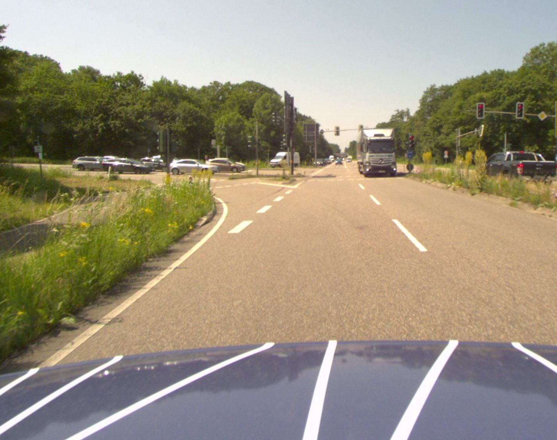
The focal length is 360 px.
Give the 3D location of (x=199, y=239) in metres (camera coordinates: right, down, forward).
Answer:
(-1.62, 0.38, 8.29)

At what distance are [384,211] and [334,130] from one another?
146ft

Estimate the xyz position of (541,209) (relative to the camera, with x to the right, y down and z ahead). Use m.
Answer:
(6.80, -0.20, 8.34)

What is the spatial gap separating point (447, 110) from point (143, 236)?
7660cm

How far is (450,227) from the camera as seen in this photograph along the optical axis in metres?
7.87

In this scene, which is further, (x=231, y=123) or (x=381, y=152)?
(x=231, y=123)

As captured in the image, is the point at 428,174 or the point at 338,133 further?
the point at 338,133

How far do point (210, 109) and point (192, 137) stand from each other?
16.5m

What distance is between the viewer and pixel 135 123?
5944cm

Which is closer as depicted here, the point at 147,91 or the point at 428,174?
the point at 428,174

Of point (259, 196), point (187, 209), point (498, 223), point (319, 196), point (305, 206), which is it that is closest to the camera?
point (498, 223)

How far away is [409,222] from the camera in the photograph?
8645 mm

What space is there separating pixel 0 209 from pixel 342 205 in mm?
10866

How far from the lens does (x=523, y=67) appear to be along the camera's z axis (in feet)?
188

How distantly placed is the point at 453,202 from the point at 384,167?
598 inches

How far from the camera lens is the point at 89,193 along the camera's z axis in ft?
64.8

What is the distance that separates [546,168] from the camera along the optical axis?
1356cm

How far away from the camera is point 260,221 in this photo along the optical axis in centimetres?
1006

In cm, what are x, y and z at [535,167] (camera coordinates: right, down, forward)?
(1097, -212, 1360)

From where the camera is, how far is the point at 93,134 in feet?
190

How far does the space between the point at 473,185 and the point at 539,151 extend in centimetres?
5435

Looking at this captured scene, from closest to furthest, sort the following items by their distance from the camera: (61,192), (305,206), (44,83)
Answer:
(305,206)
(61,192)
(44,83)

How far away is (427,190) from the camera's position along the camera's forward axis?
1531cm
